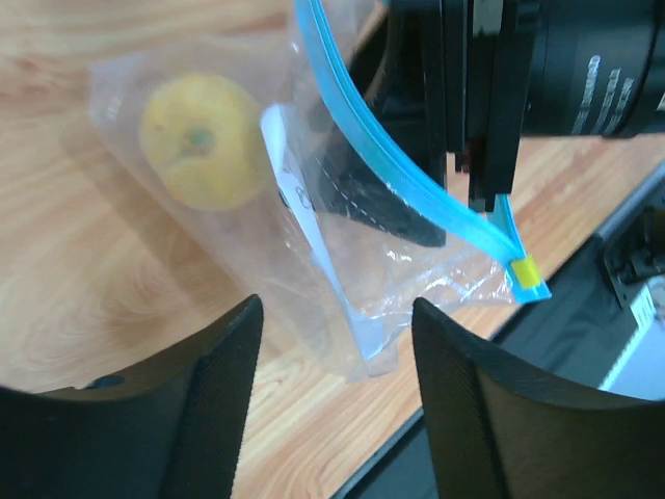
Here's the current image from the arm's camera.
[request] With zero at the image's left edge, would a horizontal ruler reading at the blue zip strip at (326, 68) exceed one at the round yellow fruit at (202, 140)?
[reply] yes
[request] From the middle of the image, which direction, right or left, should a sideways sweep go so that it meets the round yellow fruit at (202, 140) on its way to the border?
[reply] left
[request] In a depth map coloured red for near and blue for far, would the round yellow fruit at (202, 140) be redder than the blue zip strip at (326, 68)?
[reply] no
